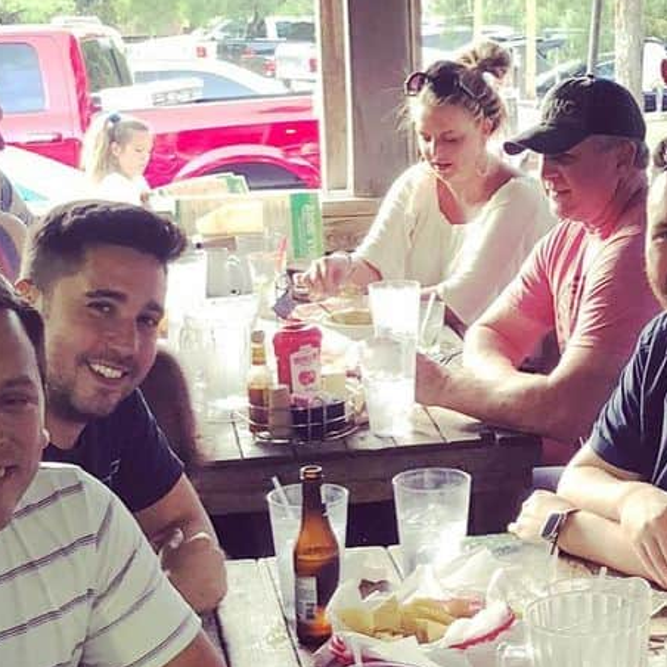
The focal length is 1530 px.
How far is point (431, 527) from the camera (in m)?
2.609
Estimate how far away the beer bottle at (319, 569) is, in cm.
246.9
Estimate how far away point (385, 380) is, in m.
3.572
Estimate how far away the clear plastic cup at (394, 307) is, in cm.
392.6
